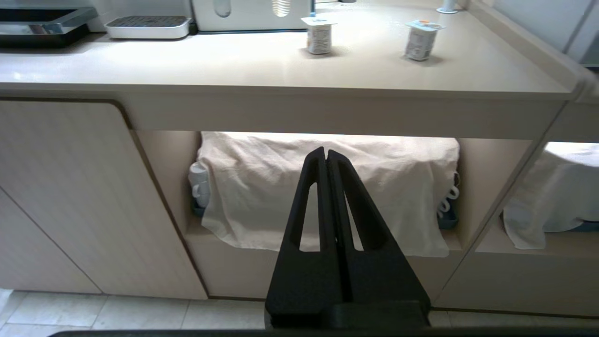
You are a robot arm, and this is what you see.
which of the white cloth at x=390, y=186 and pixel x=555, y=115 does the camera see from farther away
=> The white cloth at x=390, y=186.
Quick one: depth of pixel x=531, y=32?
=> 0.670 m.
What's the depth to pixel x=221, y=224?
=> 0.899 m.
